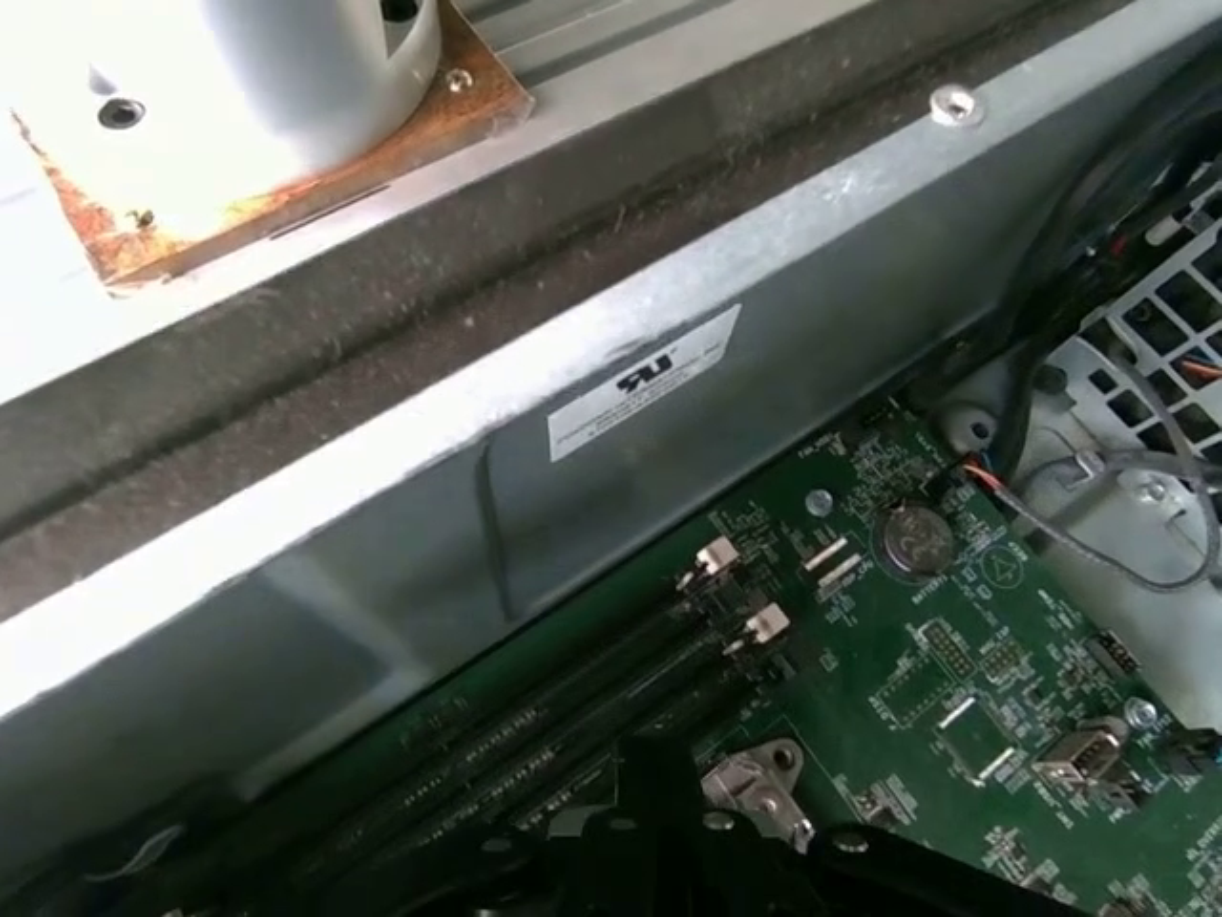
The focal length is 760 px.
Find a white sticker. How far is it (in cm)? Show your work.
Position in the image: (697, 352)
Edge pixels: (550, 440), (732, 329)
Size in the image = √((732 - 550)² + (440 - 329)²) = 213 px
Physical size ≈ 3.0 cm
Distance = focal length · physical size / size in the image = 760 · 3.0 / 213 = 10.7 cm
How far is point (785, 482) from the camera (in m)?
0.22
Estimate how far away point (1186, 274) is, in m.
0.20
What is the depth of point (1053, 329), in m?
0.25
